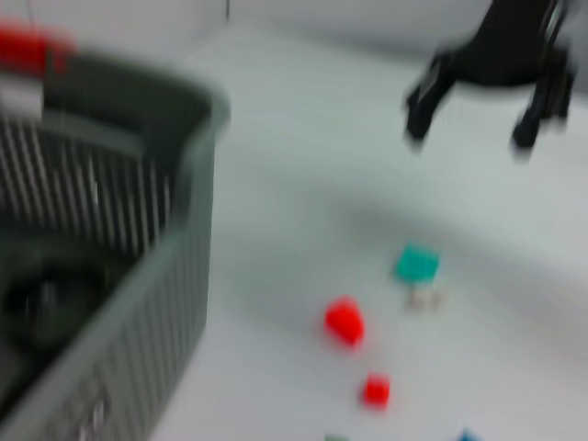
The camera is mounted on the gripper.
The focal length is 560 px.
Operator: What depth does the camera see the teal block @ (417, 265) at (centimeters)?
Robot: 46.4 centimeters
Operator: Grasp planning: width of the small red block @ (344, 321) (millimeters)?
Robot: 32 millimeters
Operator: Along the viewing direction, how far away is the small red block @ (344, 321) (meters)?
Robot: 0.403 meters
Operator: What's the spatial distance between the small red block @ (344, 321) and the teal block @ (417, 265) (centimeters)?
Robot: 9.7 centimeters
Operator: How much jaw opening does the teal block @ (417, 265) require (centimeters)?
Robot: 3.1 centimeters
